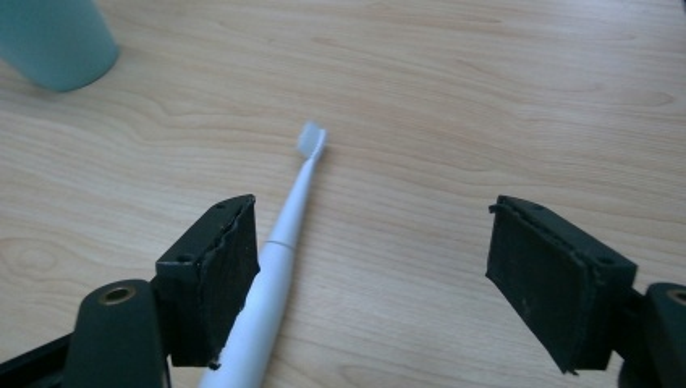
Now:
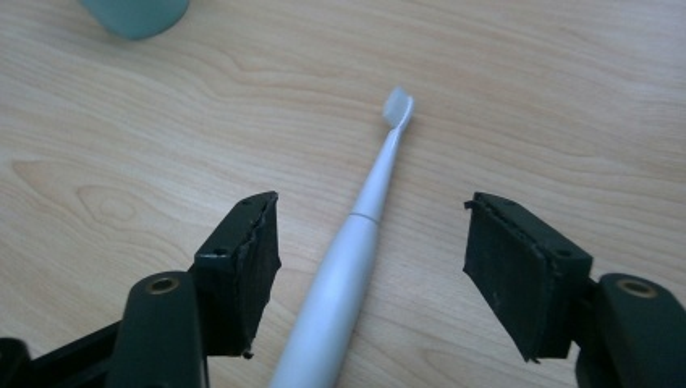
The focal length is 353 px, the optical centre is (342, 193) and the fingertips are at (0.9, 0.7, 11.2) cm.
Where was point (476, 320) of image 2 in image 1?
[390, 332]
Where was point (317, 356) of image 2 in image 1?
[232, 383]
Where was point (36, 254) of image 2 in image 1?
out of view
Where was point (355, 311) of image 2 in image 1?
[272, 335]
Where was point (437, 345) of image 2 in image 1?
[354, 360]
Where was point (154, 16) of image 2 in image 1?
[83, 68]
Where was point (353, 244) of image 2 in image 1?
[269, 271]
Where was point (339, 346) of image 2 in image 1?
[257, 372]
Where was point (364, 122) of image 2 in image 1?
[285, 155]
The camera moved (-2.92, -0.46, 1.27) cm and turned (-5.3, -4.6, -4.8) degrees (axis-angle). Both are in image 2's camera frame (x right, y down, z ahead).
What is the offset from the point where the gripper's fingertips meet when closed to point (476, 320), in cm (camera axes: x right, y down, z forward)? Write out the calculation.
Same point in image 1: (390, 332)
Lens distortion: small
Without the rotation = (390, 332) rotated by (5.3, 4.6, 4.8) degrees = (407, 302)
Disparity in x = 407 - 476 = -69 px
Pixels from centre = 407 - 342 = 65 px
Depth = (focal length · move right - pixels from centre · move ahead) / disparity = (353 · (-2.92) - 65 · 1.27) / (-69) = (-1030.76 - 82.55) / (-69) = -1113.31 / (-69) = 16.1 cm
Right of the camera = (x - centre x) · depth / focal length = (476 - 342) · 16.1 / 353 = 6.1 cm
Down from the camera = (y - centre y) · depth / focal length = (320 - 193) · 16.1 / 353 = 5.8 cm
From the fingertips = (right, down, depth) - fingertips = (6.1, 5.8, 16.1) - (0.9, 0.7, 11.2) = (5.2, 5.1, 4.9) cm
Between the fingers? no
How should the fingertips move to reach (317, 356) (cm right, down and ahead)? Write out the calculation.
Same point in image 1: (232, 383)
Lens distortion: small
Without the rotation = (232, 383) rotated by (5.3, 4.6, 4.8) degrees = (253, 331)
Disparity in x = 253 - 317 = -64 px
Pixels from centre = 253 - 342 = -89 px
Depth = (focal length · move right - pixels from centre · move ahead) / disparity = (353 · (-2.92) - (-89) · 1.27) / (-64) = (-1030.76 - (-113.03)) / (-64) = -917.73 / (-64) = 14.3 cm
Right of the camera = (x - centre x) · depth / focal length = (317 - 342) · 14.3 / 353 = -1.0 cm
Down from the camera = (y - centre y) · depth / focal length = (356 - 193) · 14.3 / 353 = 6.6 cm
From the fingertips = (right, down, depth) - fingertips = (-1.0, 6.6, 14.3) - (0.9, 0.7, 11.2) = (-1.9, 5.9, 3.1) cm
Between the fingers? no
